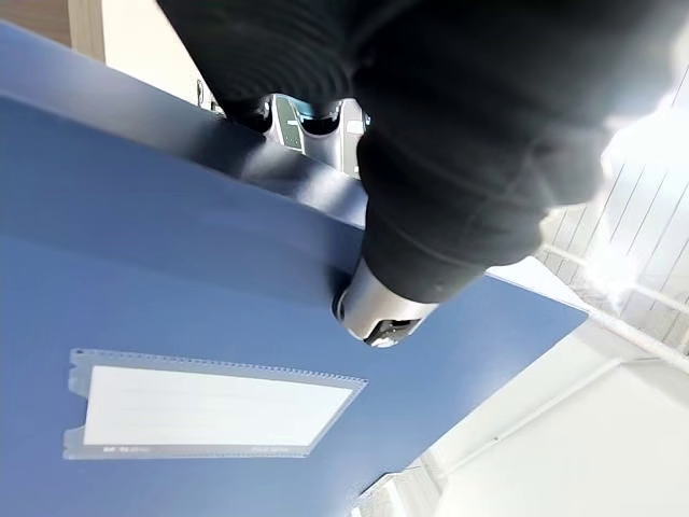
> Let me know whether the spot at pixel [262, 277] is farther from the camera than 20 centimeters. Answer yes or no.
No
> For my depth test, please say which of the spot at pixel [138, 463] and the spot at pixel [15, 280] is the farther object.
The spot at pixel [138, 463]
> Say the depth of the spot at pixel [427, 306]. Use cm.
9.0 centimeters
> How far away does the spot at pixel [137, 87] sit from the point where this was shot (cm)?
10.0 centimeters
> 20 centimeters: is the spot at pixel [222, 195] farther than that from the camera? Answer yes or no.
No
